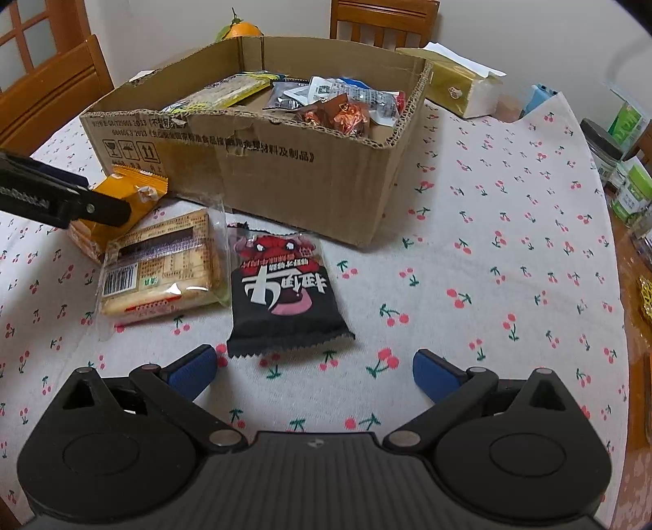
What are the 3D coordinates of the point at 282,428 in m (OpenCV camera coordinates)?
(-0.016, 0.071, 0.132)

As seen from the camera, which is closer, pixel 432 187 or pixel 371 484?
pixel 371 484

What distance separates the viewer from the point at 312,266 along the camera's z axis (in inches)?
6.29

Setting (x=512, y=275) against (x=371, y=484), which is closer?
(x=371, y=484)

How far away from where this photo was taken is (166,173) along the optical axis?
0.191 meters

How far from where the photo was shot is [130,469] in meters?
0.040

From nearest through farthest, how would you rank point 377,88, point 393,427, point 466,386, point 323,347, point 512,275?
point 466,386 < point 393,427 < point 323,347 < point 512,275 < point 377,88

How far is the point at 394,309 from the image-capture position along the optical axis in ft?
0.550

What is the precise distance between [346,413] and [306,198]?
0.116 m

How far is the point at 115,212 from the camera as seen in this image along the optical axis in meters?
0.164

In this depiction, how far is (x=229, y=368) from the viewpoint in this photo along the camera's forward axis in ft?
0.485

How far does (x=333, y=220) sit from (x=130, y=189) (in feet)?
0.484

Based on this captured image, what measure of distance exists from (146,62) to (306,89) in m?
1.753

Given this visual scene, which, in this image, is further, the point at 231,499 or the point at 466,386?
the point at 466,386

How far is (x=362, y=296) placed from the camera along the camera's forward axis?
0.565 feet

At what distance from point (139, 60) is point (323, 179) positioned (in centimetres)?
195.0

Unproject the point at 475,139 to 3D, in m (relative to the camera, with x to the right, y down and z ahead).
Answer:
(0.182, -0.160, 0.284)

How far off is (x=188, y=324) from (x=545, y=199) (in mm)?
332

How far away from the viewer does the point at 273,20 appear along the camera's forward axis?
0.920 meters

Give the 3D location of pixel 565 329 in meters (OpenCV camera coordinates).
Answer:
(0.177, 0.035, 0.158)

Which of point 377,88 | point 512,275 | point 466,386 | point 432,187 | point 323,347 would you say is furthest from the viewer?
point 377,88

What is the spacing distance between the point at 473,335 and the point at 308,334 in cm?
9.8

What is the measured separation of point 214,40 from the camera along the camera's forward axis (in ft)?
3.453
